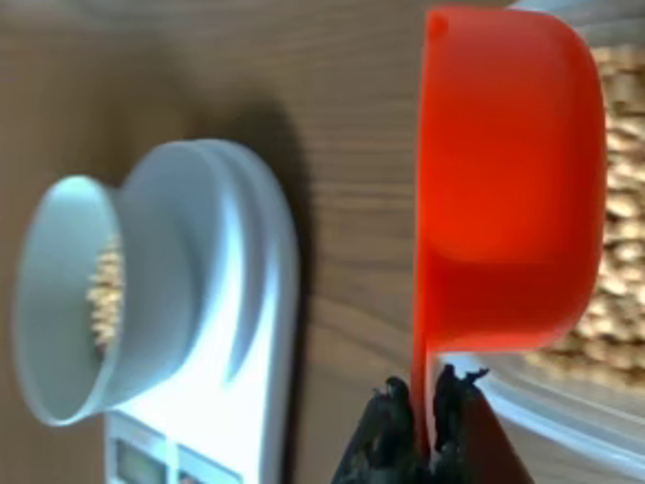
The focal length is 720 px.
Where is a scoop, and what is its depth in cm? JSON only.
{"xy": [513, 104], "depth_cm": 10.1}
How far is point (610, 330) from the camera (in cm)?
18.8
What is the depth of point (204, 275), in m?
0.350
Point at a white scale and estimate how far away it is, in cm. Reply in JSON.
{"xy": [195, 438], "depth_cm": 37.1}
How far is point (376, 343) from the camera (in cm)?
32.1
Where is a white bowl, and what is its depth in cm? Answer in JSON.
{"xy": [47, 319], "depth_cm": 39.2}
